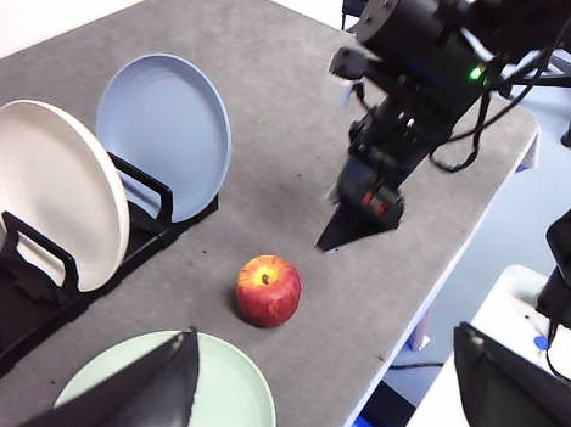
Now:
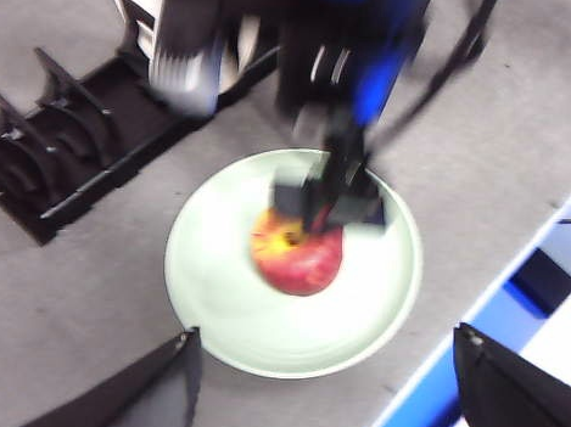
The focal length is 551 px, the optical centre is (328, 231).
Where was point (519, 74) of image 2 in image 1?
[345, 256]
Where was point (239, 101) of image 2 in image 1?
[112, 292]
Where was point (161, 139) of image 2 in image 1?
[37, 333]
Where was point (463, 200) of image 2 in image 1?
[310, 361]
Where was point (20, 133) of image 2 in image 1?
out of view
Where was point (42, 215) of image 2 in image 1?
out of view
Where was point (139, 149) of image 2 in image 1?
[16, 344]
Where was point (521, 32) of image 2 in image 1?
hidden
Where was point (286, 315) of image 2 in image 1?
out of view
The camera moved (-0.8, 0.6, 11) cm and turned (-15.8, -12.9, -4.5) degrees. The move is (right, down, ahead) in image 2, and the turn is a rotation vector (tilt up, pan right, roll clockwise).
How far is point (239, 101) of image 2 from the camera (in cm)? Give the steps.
Same point in image 1: (112, 292)
Lens distortion: small
With the camera's turn undone = (112, 292) rotated by (15.8, 12.9, 4.5) degrees = (247, 128)
Disparity in y = 128 - 101 = 27 px
Pixels from centre = 128 - 231 = -103 px
Depth = (focal length × move down - pixels from centre × move ahead) / disparity = (551 × 0.6 - (-103) × 11) / 27 = (330.6 - (-1133)) / 27 = 1463.6 / 27 = 54.2 cm
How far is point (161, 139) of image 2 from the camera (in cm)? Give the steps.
Same point in image 1: (37, 333)
Lens distortion: small
With the camera's turn undone = (37, 333) rotated by (15.8, 12.9, 4.5) degrees = (182, 161)
Disparity in y = 161 - 139 = 22 px
Pixels from centre = 161 - 231 = -70 px
Depth = (focal length × move down - pixels from centre × move ahead) / disparity = (551 × 0.6 - (-70) × 11) / 22 = (330.6 - (-770)) / 22 = 1100.6 / 22 = 50.0 cm
